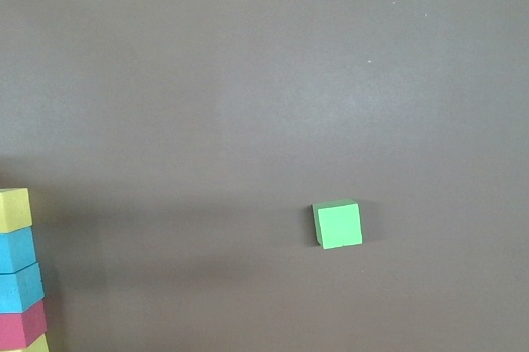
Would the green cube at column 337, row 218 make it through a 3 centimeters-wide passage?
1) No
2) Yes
1

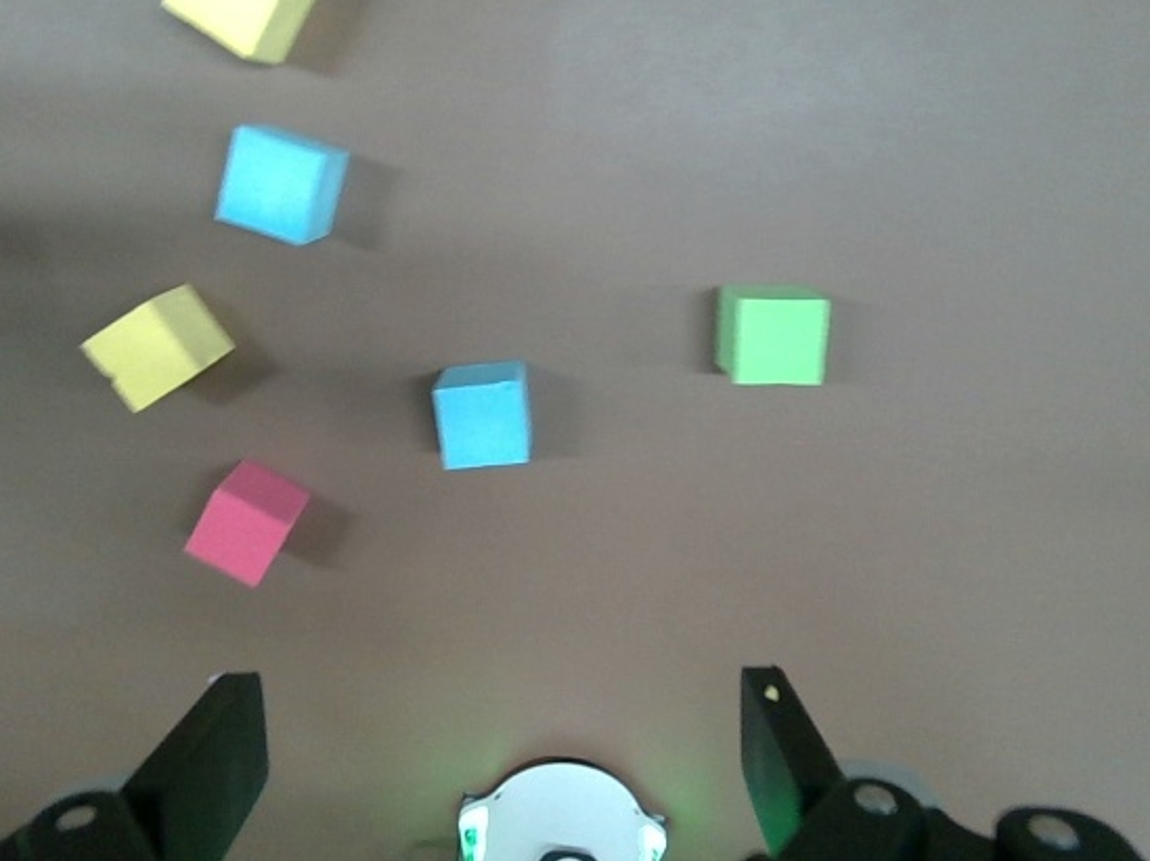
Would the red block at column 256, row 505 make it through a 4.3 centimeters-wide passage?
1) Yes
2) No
2

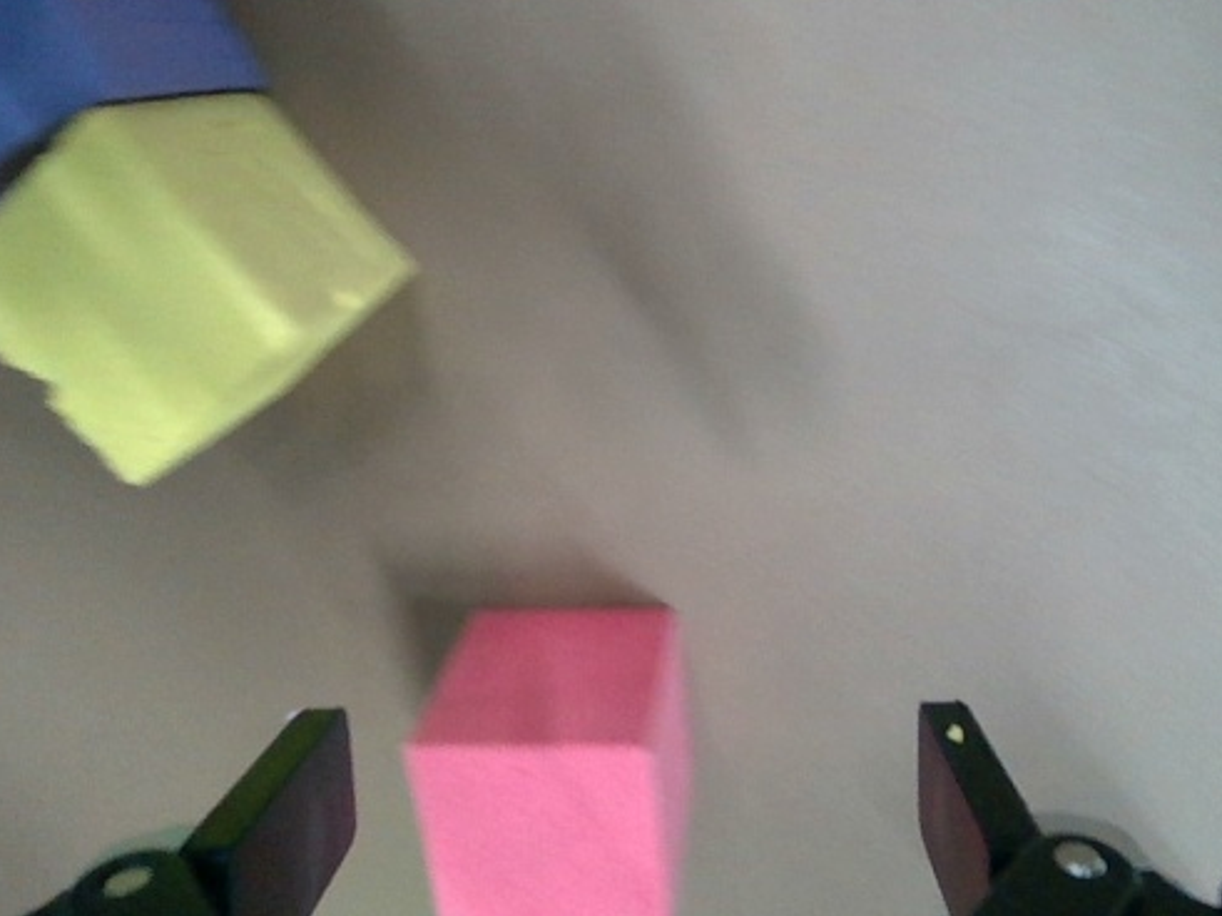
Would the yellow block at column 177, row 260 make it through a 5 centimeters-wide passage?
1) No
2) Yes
1

